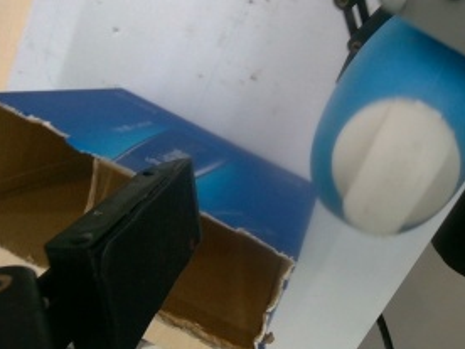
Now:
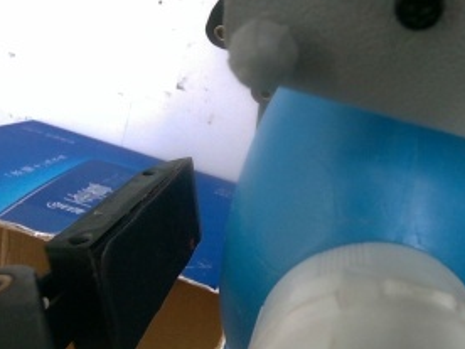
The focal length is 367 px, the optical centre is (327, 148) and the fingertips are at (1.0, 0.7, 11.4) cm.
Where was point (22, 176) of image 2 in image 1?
[124, 133]
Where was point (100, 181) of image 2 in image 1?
[181, 148]
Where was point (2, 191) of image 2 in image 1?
[112, 142]
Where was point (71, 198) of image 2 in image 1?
[162, 157]
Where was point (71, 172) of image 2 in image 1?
[159, 136]
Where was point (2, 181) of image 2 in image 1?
[110, 134]
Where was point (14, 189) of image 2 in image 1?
[120, 142]
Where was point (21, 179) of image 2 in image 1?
[124, 135]
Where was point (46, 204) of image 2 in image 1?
[145, 159]
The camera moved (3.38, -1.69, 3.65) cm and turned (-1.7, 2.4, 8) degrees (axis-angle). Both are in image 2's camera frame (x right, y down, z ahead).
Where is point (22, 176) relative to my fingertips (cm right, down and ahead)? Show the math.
Match in image 1: (124, 133)
Lens distortion: small
With the camera's turn undone = (124, 133) rotated by (1.7, -2.4, -8) degrees = (102, 152)
Parallax in x = 102 - 22 = 80 px
Pixels from centre = 102 - 327 = -225 px
Depth = (focal length * move right - pixels from centre * move ahead) / parallax = (367 * 3.38 - (-225) * 3.65) / 80 = (1240.46 - (-821.25)) / 80 = 2061.71 / 80 = 25.8 cm
Right of the camera: about -21.7 cm
Down from the camera: about 1.9 cm
From the fingertips = (right, down, depth) - fingertips = (-21.7, 1.9, 25.8) - (1.0, 0.7, 11.4) = (-22.7, 1.2, 14.4) cm
Would the fingertips close on that exact spot? no
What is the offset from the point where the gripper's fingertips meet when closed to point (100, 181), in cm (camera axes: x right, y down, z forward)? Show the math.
Match in image 1: (181, 148)
Lens distortion: small
With the camera's turn undone = (181, 148) rotated by (1.7, -2.4, -8) degrees = (164, 159)
Parallax in x = 164 - 100 = 64 px
Pixels from centre = 164 - 327 = -163 px
Depth = (focal length * move right - pixels from centre * move ahead) / parallax = (367 * 3.38 - (-163) * 3.65) / 64 = (1240.46 - (-594.95)) / 64 = 1835.41 / 64 = 28.7 cm
Right of the camera: about -17.9 cm
Down from the camera: about 2.6 cm
From the fingertips = (right, down, depth) - fingertips = (-17.9, 2.6, 28.7) - (1.0, 0.7, 11.4) = (-18.9, 1.9, 17.3) cm
Would the fingertips close on that exact spot? no
